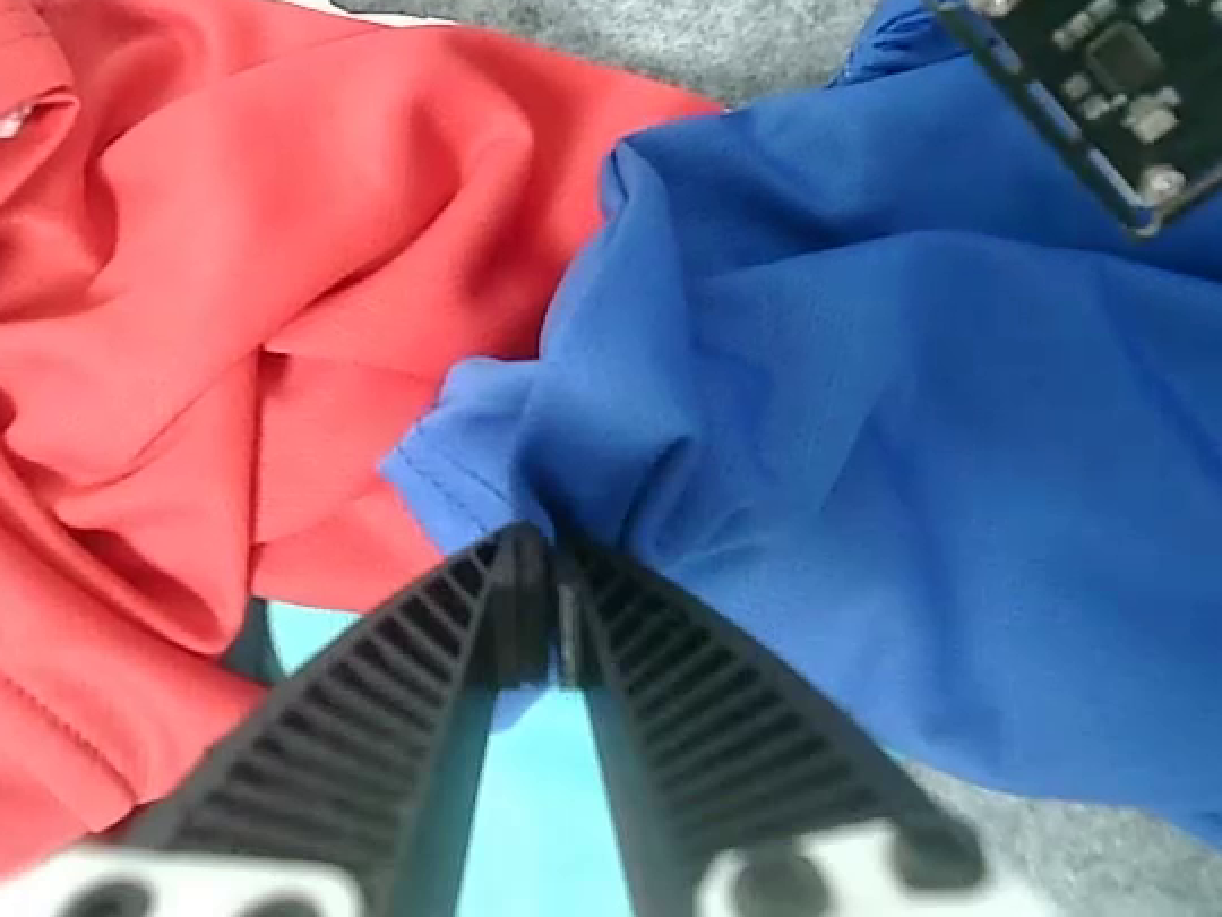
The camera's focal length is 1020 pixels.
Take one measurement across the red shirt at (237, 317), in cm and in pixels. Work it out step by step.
Real size ≈ 14.4 cm
Endpoints: (130, 812), (305, 9)
Size in the image = √((305 - 130)² + (812 - 9)²) = 822 px
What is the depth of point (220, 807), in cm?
8.3
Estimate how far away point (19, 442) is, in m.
0.162
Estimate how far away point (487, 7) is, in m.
0.228
